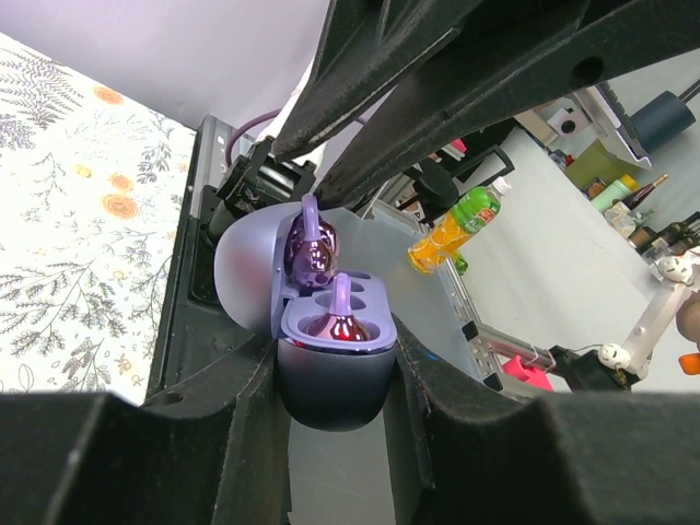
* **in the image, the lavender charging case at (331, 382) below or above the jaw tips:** below
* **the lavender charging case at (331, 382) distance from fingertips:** 6 centimeters
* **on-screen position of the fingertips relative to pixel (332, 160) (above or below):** below
